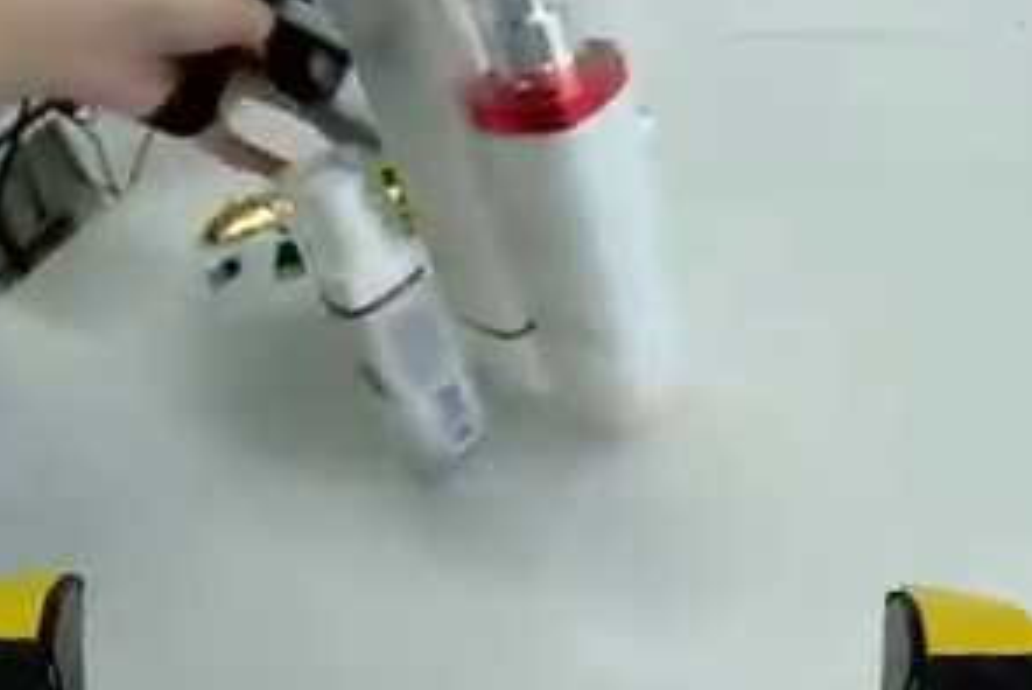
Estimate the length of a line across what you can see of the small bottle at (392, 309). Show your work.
Physical size ≈ 2.9 cm
Endpoints: (349, 331), (434, 289)
Apparent size = √((434 − 349)² + (331 − 289)²) = 95 px
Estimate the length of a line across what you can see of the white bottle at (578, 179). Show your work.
Physical size ≈ 5.1 cm
Endpoints: (486, 205), (655, 159)
Apparent size = √((655 − 486)² + (205 − 159)²) = 175 px
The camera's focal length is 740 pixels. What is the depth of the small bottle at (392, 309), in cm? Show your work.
Depth = focal length × physical size ÷ apparent size = 740 × 2.9 ÷ 95 = 22.6 cm
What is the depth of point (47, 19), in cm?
23.6
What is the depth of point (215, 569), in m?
0.25
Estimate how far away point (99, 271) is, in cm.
51.9
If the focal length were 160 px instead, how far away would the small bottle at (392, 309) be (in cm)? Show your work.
Depth = focal length × physical size ÷ apparent size = 160 × 2.9 ÷ 95 = 4.9 cm
